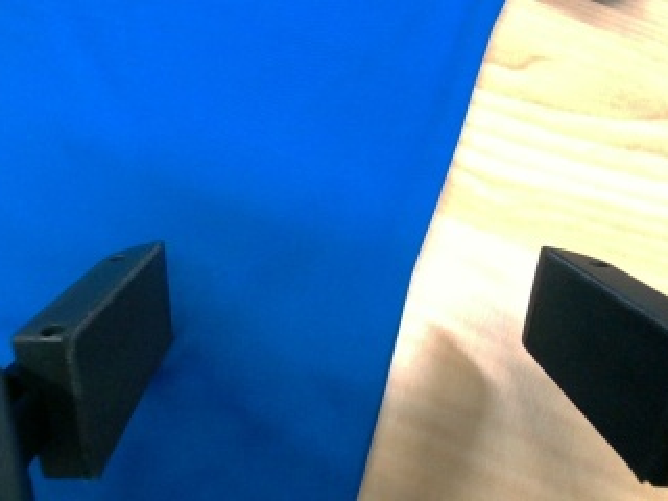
The range from the camera to the blue cloth at (122, 136) is 123 mm.
In this image, the depth of pixel (648, 372) is roughly 71 mm.
Along the camera's viewing axis, pixel (303, 456) is 97 mm out.
Measured from the camera, pixel (422, 481) is 99 mm away.
Comparing pixel (410, 395) and pixel (581, 72), the more distant object is pixel (581, 72).
From the viewpoint of this photo, pixel (416, 280) is 121 mm away.
